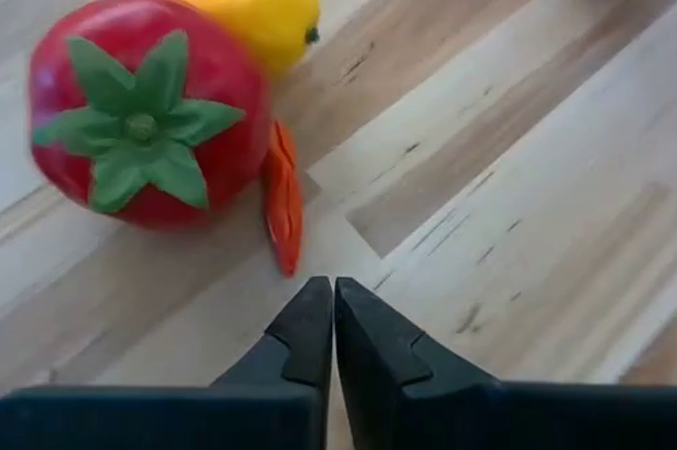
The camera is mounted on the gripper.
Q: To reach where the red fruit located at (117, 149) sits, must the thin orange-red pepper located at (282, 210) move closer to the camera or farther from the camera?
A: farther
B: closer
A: B: closer
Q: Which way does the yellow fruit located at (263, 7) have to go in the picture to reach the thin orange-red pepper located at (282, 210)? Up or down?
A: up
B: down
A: B: down
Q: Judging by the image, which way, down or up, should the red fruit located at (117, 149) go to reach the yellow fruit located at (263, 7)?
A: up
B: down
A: A: up
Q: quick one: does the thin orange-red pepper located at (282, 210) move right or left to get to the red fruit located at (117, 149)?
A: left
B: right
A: A: left
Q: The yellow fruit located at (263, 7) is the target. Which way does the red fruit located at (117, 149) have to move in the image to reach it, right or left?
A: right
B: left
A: A: right
